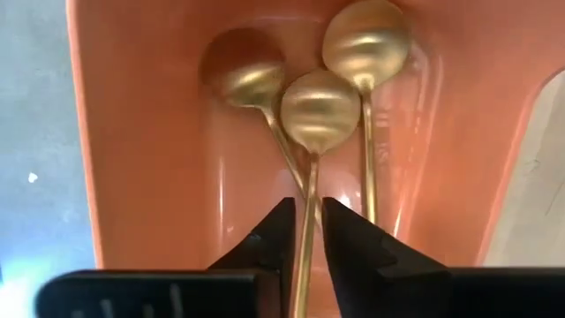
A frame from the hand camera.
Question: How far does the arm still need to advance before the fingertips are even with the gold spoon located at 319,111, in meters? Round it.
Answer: 0.04 meters.

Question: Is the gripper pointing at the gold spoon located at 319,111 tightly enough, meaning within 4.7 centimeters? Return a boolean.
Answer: True

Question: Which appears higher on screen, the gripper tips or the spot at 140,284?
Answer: The gripper tips.

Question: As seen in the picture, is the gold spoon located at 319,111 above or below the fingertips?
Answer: Above.

